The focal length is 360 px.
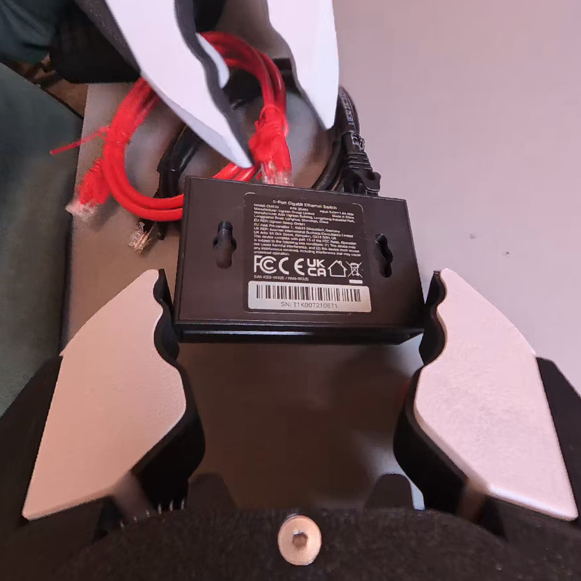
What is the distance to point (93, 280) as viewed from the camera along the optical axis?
0.785 feet

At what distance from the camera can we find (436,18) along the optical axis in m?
0.18

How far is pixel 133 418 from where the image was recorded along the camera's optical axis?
0.07 m

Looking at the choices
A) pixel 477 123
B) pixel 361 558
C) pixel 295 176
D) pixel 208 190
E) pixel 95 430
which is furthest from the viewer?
pixel 295 176

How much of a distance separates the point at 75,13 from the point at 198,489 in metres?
0.38

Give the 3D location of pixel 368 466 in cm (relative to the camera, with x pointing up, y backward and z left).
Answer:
(-7.0, -14.2, -3.1)

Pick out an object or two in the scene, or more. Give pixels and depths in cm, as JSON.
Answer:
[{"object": "switch", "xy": [289, 227], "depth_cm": 12.4}, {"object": "red plug", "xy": [273, 144], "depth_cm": 16.3}]

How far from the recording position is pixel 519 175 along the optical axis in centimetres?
14.3

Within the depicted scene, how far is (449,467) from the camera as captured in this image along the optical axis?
6.3cm

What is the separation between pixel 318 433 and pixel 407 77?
174 millimetres

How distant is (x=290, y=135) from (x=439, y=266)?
0.11 m

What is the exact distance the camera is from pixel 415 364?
143mm

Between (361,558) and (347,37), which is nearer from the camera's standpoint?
(361,558)

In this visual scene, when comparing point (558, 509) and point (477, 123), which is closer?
point (558, 509)

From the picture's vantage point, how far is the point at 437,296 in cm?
11.4

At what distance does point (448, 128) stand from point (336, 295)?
0.10 metres

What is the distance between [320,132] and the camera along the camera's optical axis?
19.0 centimetres

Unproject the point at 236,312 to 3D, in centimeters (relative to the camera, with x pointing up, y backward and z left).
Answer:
(-0.6, -10.9, 1.6)
